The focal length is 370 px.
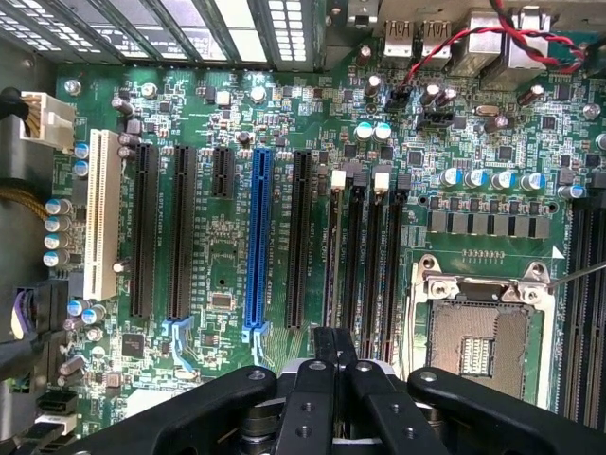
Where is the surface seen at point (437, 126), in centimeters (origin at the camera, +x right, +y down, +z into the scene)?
(6.9, -5.3, 18.8)

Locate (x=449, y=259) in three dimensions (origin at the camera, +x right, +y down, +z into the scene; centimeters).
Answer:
(7.6, 1.4, 19.3)

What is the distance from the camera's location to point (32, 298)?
17.7cm

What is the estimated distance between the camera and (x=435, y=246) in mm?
193

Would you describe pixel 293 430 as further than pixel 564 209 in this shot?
No

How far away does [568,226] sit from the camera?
0.623 feet

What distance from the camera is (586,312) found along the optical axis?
19.0 centimetres

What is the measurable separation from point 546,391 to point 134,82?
0.888 ft

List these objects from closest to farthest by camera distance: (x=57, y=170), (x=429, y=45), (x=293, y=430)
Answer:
(x=293, y=430) → (x=429, y=45) → (x=57, y=170)

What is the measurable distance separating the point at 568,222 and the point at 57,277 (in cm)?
27.3

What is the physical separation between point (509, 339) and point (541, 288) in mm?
31

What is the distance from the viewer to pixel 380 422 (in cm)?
8.0

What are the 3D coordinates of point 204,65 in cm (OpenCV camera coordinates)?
(-5.1, -8.7, 19.4)

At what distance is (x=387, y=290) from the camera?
19.2 centimetres

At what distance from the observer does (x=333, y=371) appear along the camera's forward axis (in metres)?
0.111

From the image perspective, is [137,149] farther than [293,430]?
Yes

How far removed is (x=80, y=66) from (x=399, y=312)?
21.4 centimetres

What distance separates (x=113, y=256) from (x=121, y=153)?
2.12 inches

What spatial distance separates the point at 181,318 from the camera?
7.52 inches

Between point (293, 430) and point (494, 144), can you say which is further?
point (494, 144)

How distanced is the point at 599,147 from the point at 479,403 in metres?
0.170

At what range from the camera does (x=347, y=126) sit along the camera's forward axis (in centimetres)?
19.4

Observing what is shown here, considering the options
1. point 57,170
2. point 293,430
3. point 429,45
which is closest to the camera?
point 293,430
